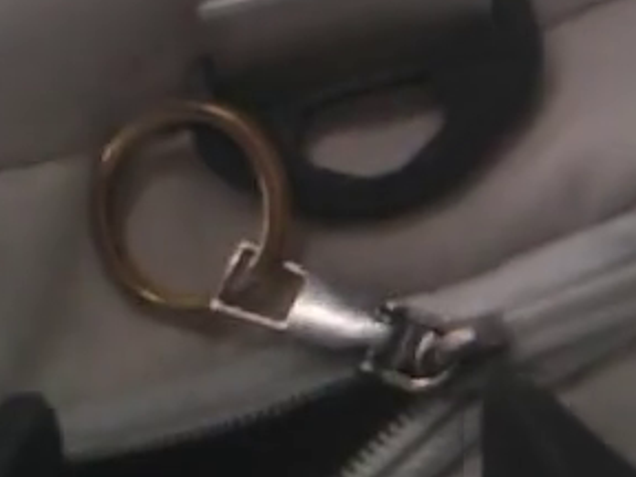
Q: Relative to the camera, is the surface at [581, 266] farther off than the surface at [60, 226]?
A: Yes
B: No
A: B: No
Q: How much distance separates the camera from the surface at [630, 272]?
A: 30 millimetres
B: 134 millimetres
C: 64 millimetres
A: B: 134 millimetres
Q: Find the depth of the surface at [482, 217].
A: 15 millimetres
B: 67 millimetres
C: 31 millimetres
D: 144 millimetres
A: D: 144 millimetres
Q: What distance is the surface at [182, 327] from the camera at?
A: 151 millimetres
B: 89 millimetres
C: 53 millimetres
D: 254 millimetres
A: A: 151 millimetres
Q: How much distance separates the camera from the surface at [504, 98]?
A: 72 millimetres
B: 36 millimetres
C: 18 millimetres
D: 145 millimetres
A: D: 145 millimetres
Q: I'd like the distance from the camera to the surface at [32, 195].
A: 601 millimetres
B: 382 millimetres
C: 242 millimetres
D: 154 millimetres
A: D: 154 millimetres
